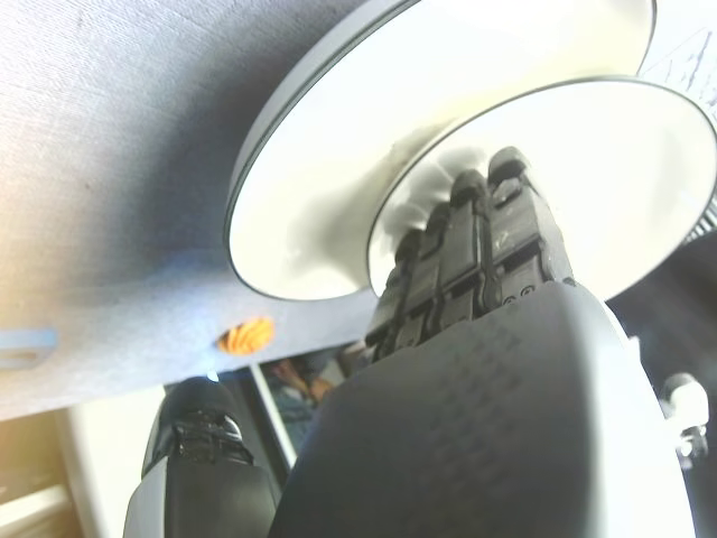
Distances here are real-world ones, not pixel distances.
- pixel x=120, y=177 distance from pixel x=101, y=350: 13.1 cm
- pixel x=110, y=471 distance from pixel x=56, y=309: 40.7 cm
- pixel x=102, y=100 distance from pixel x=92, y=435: 51.9 cm
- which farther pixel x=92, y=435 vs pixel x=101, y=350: pixel x=92, y=435
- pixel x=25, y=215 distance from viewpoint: 10.9 cm
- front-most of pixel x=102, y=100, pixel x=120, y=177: pixel x=102, y=100
